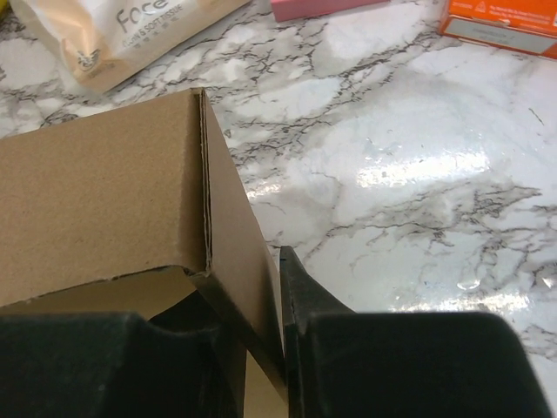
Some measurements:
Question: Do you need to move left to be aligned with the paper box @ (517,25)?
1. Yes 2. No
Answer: 2.

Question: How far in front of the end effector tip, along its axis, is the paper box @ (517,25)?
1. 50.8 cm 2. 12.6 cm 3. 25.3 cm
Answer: 2.

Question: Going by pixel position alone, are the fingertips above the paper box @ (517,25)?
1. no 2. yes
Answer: 1.

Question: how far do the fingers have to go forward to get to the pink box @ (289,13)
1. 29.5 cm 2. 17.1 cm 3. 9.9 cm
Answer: 2.

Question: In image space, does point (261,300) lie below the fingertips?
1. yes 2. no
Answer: 1.

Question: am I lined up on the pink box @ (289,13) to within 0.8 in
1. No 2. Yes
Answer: 1.

